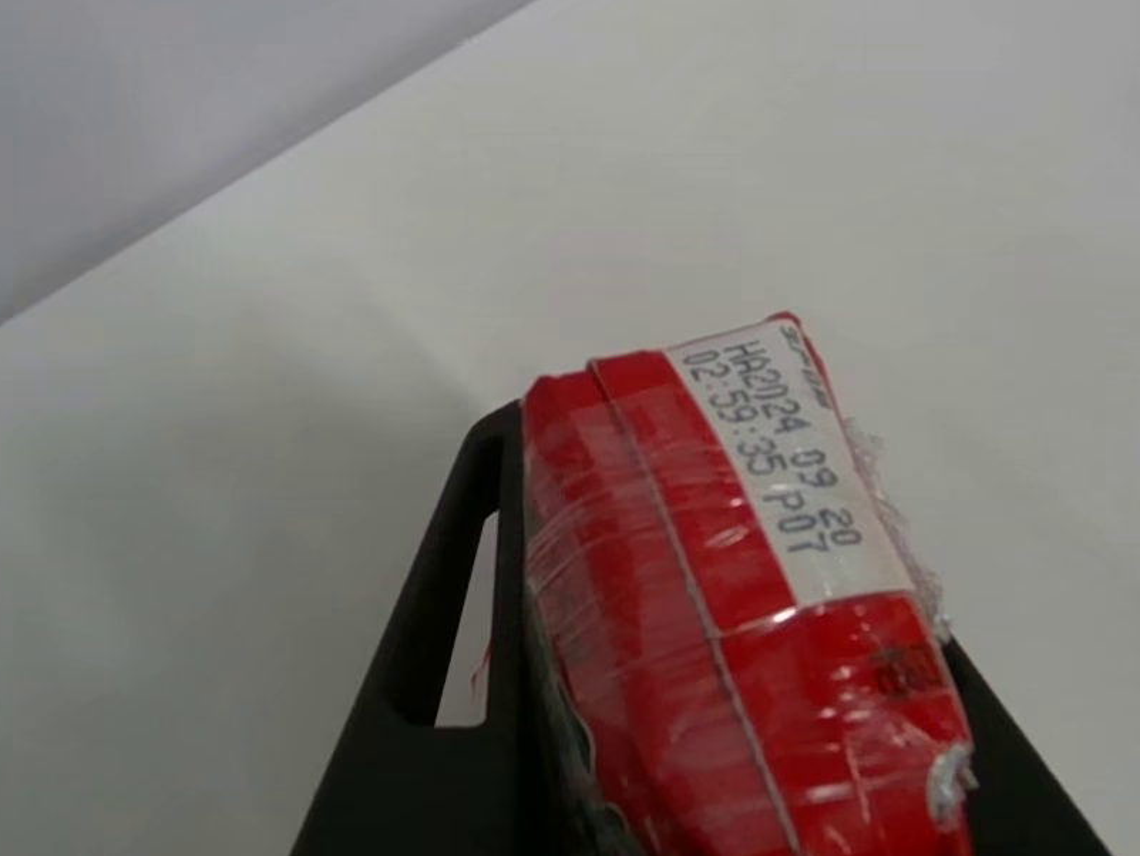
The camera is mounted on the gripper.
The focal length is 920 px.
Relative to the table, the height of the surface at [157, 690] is 0 mm.
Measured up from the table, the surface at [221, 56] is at 31 mm.
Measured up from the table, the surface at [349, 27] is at 22 mm.
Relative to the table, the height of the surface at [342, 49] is 17 mm.
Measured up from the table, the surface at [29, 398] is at 0 mm.
